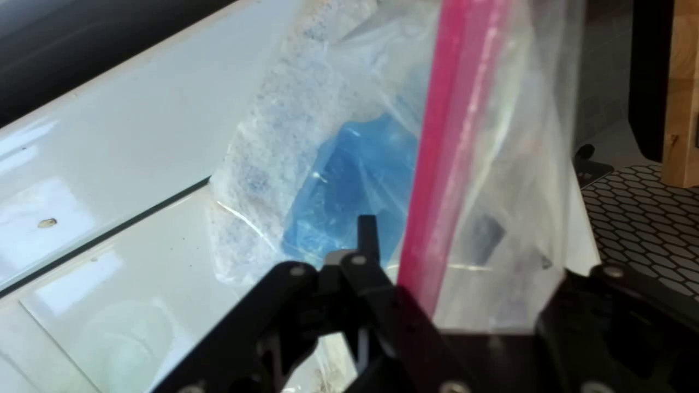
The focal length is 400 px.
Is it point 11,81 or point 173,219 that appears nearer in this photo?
point 173,219

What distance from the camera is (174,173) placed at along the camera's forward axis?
0.260 m

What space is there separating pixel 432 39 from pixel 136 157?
0.203 m

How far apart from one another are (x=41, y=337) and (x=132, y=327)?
0.191 ft

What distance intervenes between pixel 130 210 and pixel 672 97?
0.531 m

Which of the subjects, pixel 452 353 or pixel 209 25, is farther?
pixel 209 25

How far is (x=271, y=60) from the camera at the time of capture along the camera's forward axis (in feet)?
0.820

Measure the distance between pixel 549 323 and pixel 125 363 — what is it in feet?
1.000

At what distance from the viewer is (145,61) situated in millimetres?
238

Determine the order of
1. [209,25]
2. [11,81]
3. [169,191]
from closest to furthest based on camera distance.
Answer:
[209,25] < [169,191] < [11,81]

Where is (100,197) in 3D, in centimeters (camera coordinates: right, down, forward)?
(-16.1, -0.1, 25.6)

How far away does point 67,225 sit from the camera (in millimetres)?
258

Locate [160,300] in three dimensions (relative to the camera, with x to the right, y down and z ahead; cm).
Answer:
(-13.5, 7.2, 28.3)

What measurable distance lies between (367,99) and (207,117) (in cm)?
10.4

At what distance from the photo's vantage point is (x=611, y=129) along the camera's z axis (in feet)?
4.337

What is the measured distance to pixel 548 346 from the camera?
0.276ft

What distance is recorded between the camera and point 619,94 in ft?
4.242

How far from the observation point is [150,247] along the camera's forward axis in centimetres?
27.2

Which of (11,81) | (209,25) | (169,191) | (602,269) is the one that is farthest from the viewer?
(11,81)

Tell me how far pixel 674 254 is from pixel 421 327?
89.4 cm

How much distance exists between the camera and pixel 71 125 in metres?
0.241

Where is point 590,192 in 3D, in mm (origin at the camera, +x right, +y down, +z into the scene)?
(608, -15, 1025)

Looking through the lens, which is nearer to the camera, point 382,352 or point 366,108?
point 382,352
